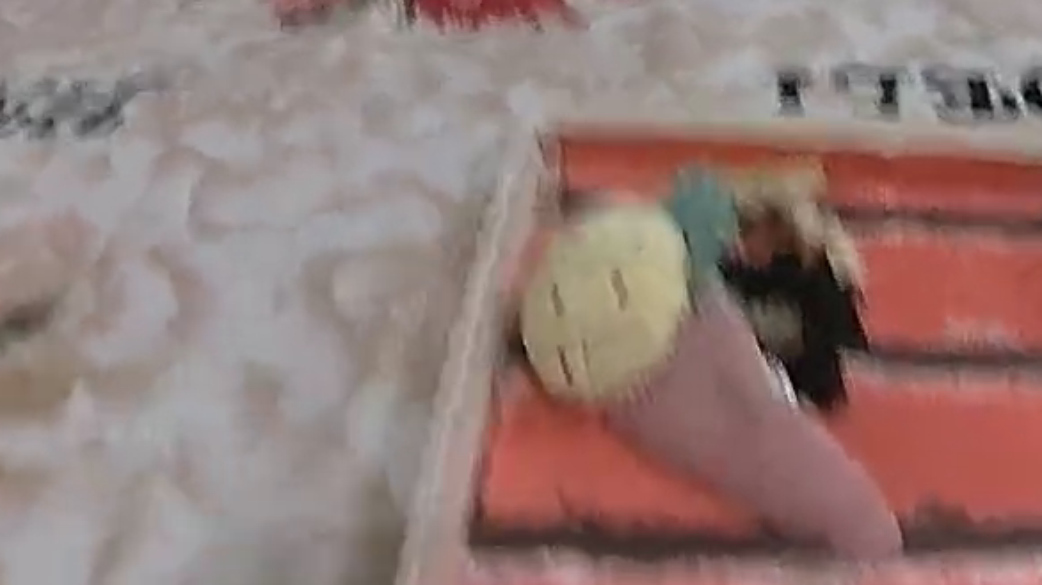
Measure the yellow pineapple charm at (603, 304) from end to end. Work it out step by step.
Physical span ≈ 6.1 cm
Edges: (556, 397), (656, 203)
Span in the image = √((656 - 556)² + (397 - 203)²) = 218 px
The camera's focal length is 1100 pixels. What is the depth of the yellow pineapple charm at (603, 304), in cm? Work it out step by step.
Distance = focal length · physical span / span in the image = 1100 · 6.1 / 218 = 30.8 cm
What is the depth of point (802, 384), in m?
0.309
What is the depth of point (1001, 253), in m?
0.389
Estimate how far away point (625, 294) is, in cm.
29.4
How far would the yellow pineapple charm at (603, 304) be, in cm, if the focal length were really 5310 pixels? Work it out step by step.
Distance = focal length · physical span / span in the image = 5310 · 6.1 / 218 = 148.6 cm
